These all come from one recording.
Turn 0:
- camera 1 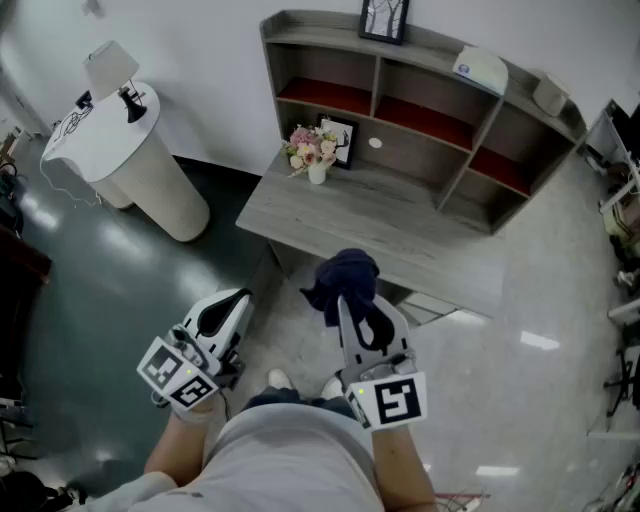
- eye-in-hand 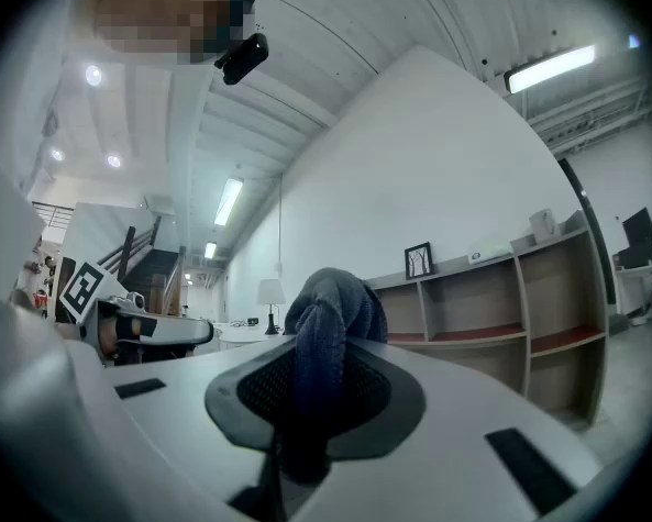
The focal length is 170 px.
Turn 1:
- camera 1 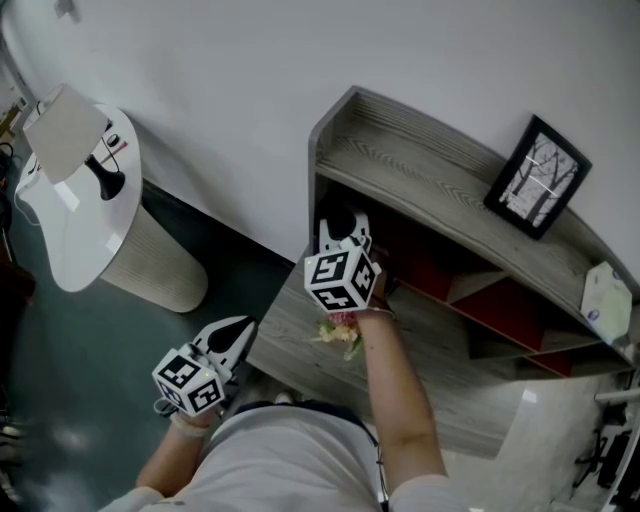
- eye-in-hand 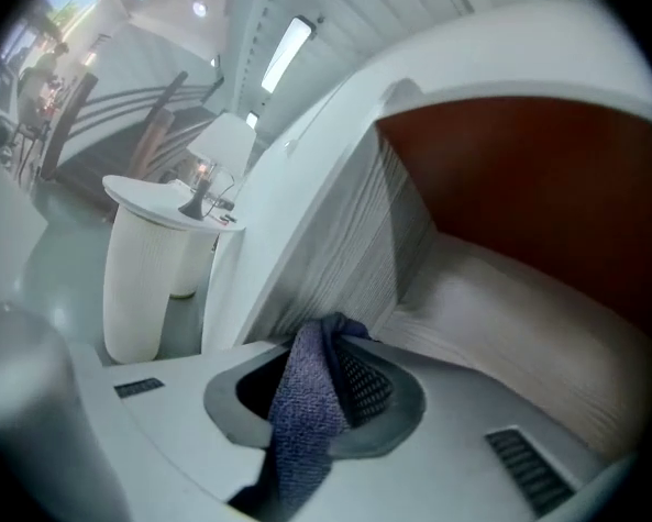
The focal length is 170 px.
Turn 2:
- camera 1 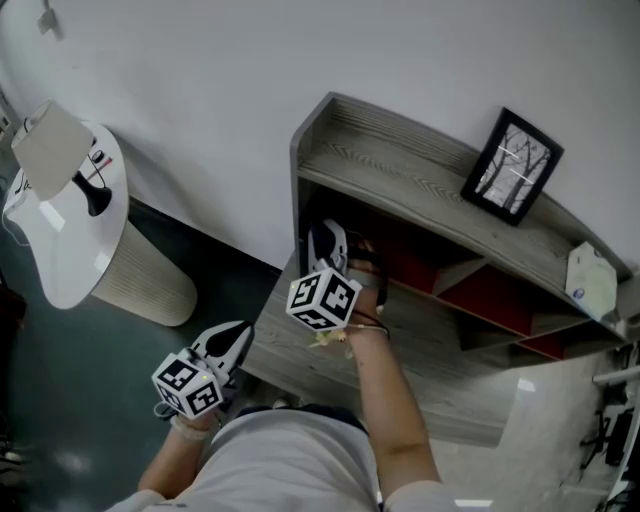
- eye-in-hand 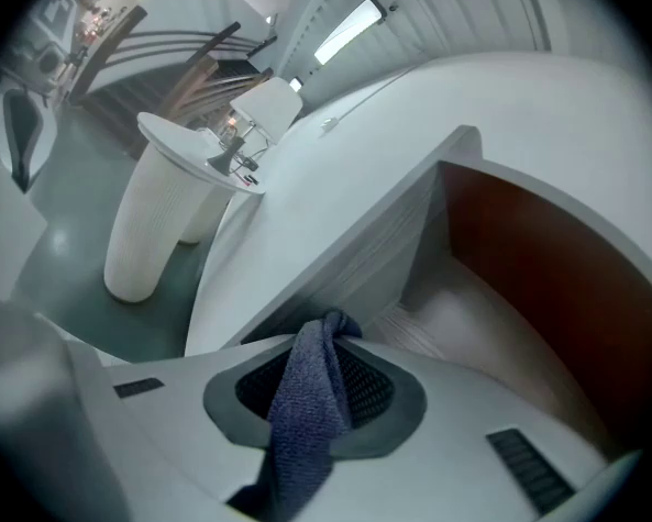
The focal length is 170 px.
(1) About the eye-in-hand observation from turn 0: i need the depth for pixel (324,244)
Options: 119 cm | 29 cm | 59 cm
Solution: 119 cm
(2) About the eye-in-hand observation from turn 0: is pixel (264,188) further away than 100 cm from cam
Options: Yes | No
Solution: Yes
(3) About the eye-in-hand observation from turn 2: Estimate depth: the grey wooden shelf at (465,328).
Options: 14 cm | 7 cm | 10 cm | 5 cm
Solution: 14 cm
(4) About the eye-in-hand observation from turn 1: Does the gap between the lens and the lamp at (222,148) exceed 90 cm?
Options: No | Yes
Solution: No
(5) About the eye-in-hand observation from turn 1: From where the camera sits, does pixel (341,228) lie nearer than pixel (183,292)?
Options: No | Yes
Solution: Yes
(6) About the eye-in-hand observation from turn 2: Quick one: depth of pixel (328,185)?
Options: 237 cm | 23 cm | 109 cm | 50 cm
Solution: 50 cm
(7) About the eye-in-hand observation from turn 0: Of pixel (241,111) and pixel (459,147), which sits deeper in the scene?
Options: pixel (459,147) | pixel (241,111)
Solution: pixel (241,111)
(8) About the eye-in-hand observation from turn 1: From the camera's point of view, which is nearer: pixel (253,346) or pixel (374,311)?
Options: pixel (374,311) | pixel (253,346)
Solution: pixel (253,346)
